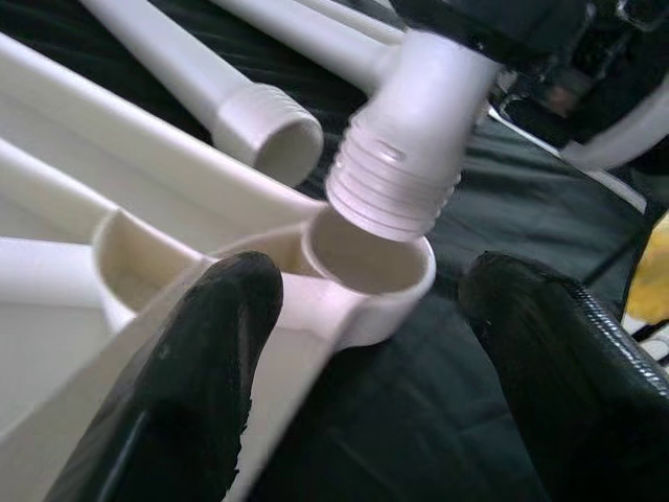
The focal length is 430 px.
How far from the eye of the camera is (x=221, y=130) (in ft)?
0.791

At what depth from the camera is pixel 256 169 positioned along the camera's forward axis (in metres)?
0.231

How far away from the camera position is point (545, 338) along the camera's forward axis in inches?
2.69

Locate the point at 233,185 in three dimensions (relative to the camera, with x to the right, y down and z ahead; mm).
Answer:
(-54, -34, 215)

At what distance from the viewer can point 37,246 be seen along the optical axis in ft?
0.498

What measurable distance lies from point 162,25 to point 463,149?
24.8cm

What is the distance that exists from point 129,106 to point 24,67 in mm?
67

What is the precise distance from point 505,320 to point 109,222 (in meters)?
0.151

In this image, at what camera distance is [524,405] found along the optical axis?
0.074 metres

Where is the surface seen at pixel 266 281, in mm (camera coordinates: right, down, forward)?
(-16, 7, 91)

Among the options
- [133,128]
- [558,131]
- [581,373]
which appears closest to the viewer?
[581,373]

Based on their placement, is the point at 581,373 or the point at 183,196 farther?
the point at 183,196

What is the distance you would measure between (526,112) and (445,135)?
0.028 meters

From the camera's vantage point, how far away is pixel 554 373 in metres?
0.066

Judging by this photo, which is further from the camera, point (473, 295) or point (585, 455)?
point (473, 295)

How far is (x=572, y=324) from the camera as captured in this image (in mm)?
65

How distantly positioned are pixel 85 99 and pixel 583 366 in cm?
26.2

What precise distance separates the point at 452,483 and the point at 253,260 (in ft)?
0.424

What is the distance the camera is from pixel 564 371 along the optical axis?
64 mm

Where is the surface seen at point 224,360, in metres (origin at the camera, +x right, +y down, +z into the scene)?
(-0.018, 0.017, 0.065)

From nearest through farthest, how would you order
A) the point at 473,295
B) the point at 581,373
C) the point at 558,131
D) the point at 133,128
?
the point at 581,373
the point at 473,295
the point at 558,131
the point at 133,128

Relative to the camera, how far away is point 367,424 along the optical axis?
6.76 inches

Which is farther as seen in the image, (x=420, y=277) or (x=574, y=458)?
(x=420, y=277)
